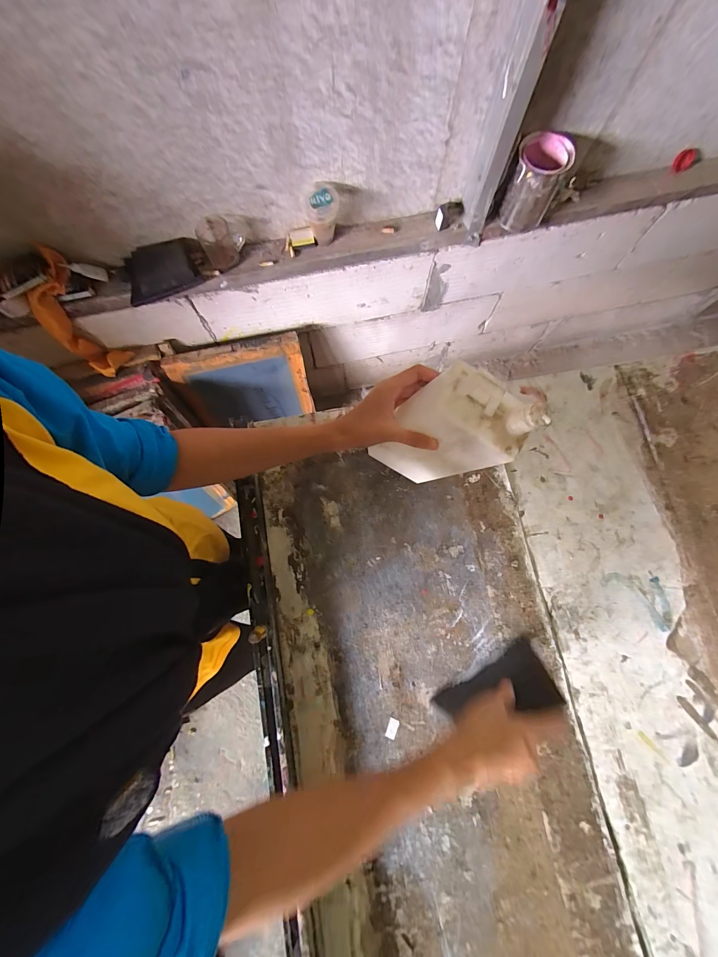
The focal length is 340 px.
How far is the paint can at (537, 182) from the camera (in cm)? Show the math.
Edge pixels: (553, 131), (521, 233)
Physical span ≈ 23.0 cm
Span in pixels = √((553 - 521)² + (233 - 131)²) = 107 px
Distance from the camera = focal length · physical span / span in pixels = 340 · 23.0 / 107 = 73.1 cm
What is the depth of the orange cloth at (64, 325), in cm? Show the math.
Edge pixels: (38, 247), (124, 364)
Physical span ≈ 33.5 cm
Span in pixels = √((124 - 38)² + (364 - 247)²) = 145 px
Distance from the camera = focal length · physical span / span in pixels = 340 · 33.5 / 145 = 78.6 cm
